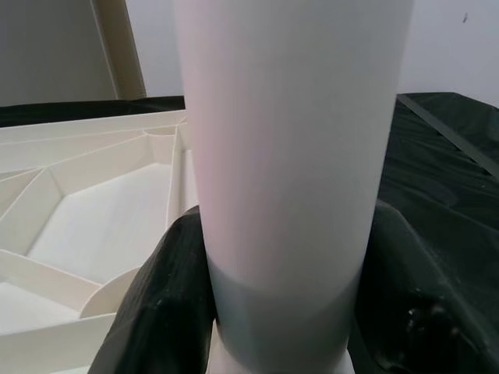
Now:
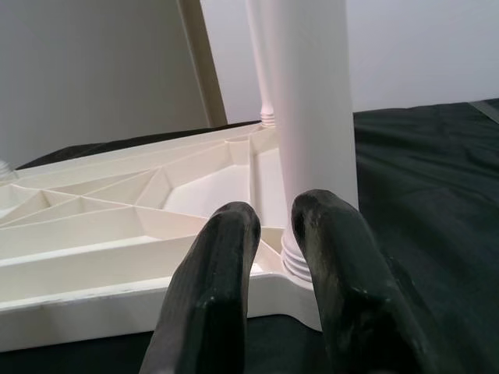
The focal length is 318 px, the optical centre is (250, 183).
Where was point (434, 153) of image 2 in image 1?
hidden
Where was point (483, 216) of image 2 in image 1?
[440, 219]
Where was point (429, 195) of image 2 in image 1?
[386, 193]
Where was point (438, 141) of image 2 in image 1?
hidden
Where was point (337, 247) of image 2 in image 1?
on the gripper
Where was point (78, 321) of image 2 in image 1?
out of view
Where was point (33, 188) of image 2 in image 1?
out of view
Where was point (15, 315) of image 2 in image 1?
out of view
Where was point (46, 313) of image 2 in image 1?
out of view
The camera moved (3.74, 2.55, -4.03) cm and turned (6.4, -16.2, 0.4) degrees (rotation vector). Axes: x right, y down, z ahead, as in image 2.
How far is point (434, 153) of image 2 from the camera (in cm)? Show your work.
Same point in image 1: hidden, so can't triangulate
Depth by eye ≈ 35.1 cm
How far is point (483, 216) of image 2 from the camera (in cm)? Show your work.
Same point in image 1: (440, 219)
Lens distortion: small
Without the rotation = (440, 219) rotated by (-6.4, 16.2, -0.4) degrees = (599, 268)
Disparity in x = 599 - 483 = 116 px
Pixels from centre = 599 - 250 = 349 px
Depth = (focal length * move right - pixels from centre * move ahead) / disparity = (318 * 3.74 - 349 * (-4.03)) / 116 = (1189.32 - (-1406.47)) / 116 = 2595.79 / 116 = 22.4 cm
